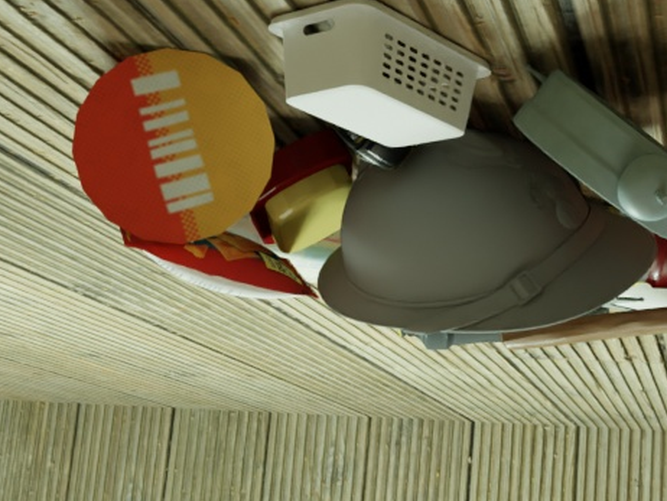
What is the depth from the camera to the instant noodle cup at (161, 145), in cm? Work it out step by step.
Edge pixels: (73, 145), (275, 145)
True size across the view ≈ 13.7 cm
Size in pixels = 275 − 73 = 202 px
Focal length ≈ 1320 px
Distance = focal length × true size / size in pixels = 1320 × 13.7 / 202 = 89.5 cm
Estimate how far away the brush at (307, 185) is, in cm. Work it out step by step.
Edge pixels: (332, 129), (282, 252)
True size across the view ≈ 10.4 cm
Size in pixels = √((332 − 282)² + (252 − 129)²) = 133 px
Distance = focal length × true size / size in pixels = 1320 × 10.4 / 133 = 103.2 cm
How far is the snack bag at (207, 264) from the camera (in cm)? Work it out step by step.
Edge pixels: (123, 240), (303, 279)
True size across the view ≈ 14.0 cm
Size in pixels = √((303 − 123)² + (279 − 240)²) = 184 px
Distance = focal length × true size / size in pixels = 1320 × 14.0 / 184 = 100.4 cm
